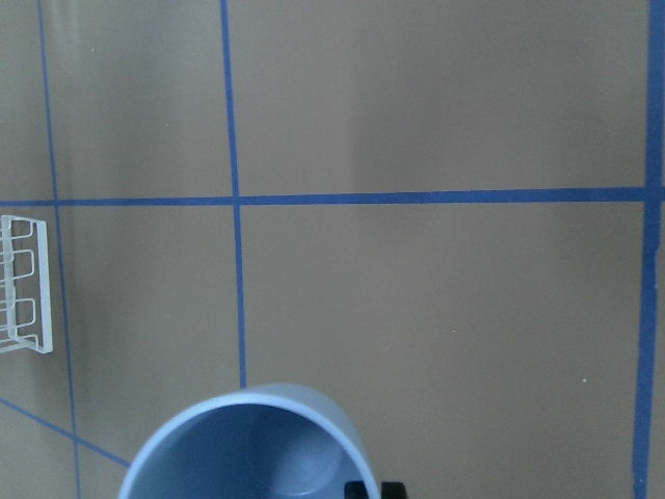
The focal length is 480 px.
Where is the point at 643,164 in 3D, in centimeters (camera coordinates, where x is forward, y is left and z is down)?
(32.4, -21.1, -5.6)

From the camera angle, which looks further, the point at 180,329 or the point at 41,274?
the point at 41,274

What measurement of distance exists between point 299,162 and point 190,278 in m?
0.22

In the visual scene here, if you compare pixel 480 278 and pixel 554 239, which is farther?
pixel 480 278

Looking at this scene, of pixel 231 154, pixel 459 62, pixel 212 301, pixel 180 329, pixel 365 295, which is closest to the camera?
pixel 459 62

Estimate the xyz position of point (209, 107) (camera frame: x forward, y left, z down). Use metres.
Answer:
(0.547, 0.141, -0.160)

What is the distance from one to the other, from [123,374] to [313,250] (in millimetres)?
405

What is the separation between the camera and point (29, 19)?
75.1 cm

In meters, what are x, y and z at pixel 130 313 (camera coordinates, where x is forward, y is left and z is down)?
(0.676, 0.285, 0.093)

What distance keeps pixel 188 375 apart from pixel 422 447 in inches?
12.73

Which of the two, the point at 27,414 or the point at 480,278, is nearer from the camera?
the point at 480,278

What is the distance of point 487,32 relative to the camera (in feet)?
1.22

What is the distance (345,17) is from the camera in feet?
1.44

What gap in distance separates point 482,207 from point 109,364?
60.3 cm

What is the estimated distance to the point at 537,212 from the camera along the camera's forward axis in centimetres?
36.4

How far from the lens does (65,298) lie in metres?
0.77

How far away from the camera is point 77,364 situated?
2.539ft

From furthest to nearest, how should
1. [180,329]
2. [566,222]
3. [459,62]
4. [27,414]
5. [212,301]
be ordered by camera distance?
[27,414], [180,329], [212,301], [459,62], [566,222]

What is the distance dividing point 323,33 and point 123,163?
351mm

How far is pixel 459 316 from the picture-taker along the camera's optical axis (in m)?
0.41

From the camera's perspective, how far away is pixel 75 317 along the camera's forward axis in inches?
30.06

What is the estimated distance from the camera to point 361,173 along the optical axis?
1.465 feet

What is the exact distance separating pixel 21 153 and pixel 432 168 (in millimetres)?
739
